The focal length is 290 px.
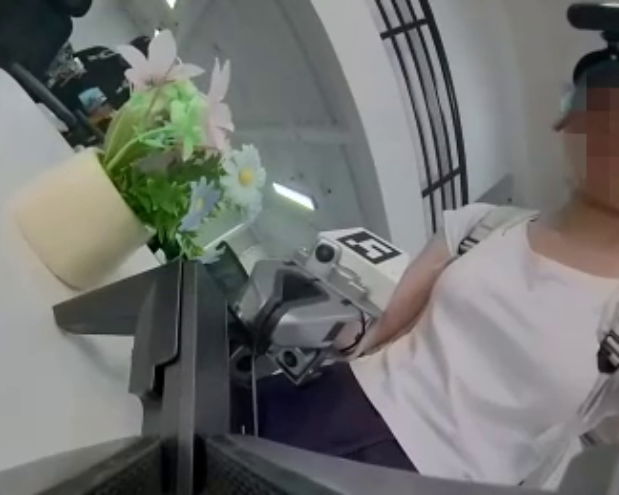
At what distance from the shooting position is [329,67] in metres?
2.357

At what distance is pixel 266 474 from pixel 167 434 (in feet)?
0.144

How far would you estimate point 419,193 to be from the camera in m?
2.909

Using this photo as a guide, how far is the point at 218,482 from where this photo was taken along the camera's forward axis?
0.079 meters

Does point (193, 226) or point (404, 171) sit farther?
point (404, 171)

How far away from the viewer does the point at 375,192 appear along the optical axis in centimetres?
292.5

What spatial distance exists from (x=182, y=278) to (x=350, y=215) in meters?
3.809

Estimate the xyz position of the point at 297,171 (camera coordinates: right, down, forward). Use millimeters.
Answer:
(-146, -1099, 4311)

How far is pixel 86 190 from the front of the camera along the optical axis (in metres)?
0.158

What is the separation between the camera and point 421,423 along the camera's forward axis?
0.311 metres

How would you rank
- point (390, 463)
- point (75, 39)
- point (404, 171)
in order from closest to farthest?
point (390, 463) < point (404, 171) < point (75, 39)

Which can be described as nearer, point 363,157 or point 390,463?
point 390,463

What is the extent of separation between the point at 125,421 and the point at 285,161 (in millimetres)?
4494

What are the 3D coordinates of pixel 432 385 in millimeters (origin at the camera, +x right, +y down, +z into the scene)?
(156, 154, 340)

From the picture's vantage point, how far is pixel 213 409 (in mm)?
100

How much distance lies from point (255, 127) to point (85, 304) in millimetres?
4772

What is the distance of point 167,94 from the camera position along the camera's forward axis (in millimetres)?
153
